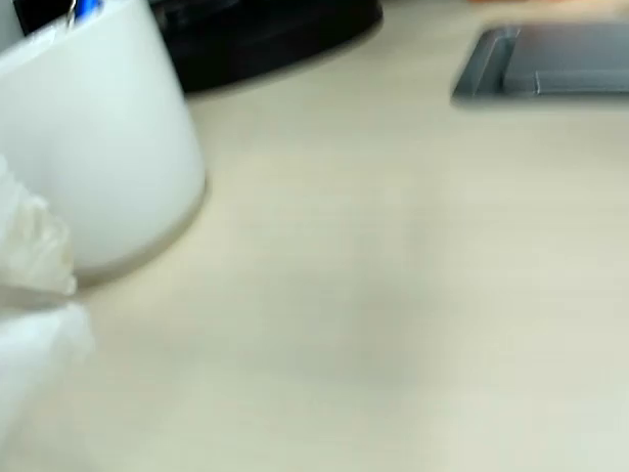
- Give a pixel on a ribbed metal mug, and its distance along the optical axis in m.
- I can't find the ribbed metal mug in this picture.
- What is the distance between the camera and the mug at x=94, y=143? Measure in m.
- 0.165 meters.
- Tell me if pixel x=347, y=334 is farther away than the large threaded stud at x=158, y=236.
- I can't answer that: there isn't a large threaded stud in the photo.
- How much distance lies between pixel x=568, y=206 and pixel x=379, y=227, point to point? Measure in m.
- 0.050 meters.
